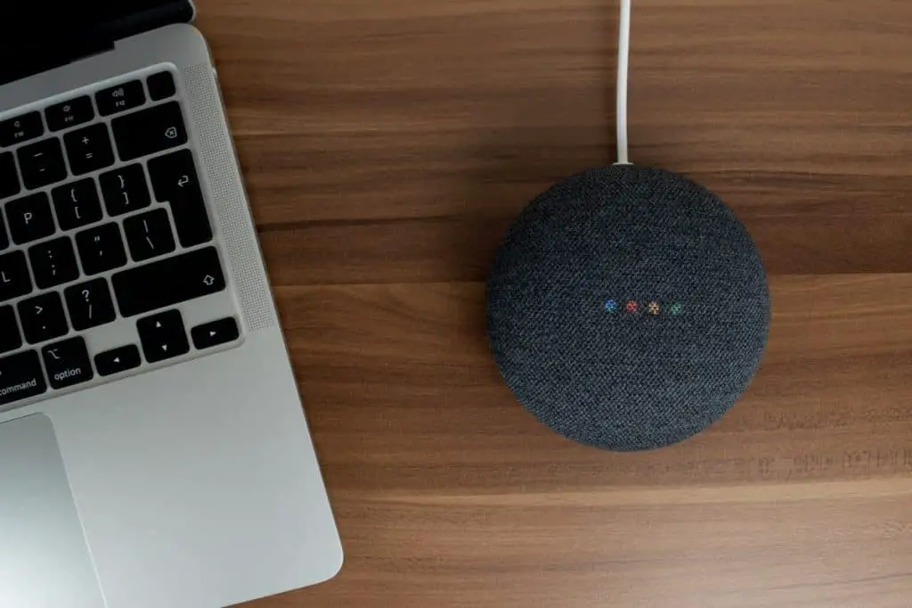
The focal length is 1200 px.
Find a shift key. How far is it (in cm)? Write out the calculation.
Position in the image: (167, 282)
Edges: (116, 297), (221, 267)
Apparent span = √((221 - 116)² + (297 - 267)²) = 109 px
Physical span ≈ 4.1 cm
Distance from the camera = focal length · physical span / apparent span = 1200 · 4.1 / 109 = 45.1 cm
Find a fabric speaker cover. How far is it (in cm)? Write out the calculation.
Position in the image: (627, 308)
Edges: (585, 174), (671, 442)
Apparent span = √((671 - 585)² + (442 - 174)²) = 281 px
Physical span ≈ 9.7 cm
Distance from the camera = focal length · physical span / apparent span = 1200 · 9.7 / 281 = 41.4 cm
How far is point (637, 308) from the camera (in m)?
0.410
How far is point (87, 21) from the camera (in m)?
0.466
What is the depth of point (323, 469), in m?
0.473
